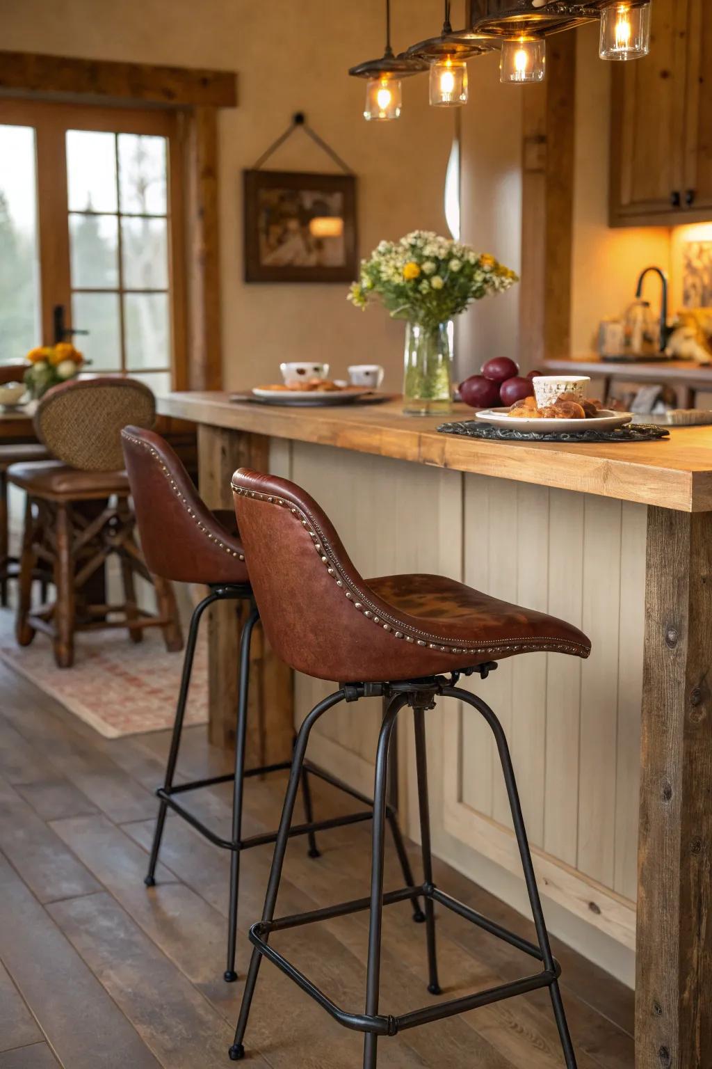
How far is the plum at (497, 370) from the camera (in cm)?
270.1
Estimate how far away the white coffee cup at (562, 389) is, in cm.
221.1
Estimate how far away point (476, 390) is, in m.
2.705
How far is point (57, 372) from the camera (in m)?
5.012
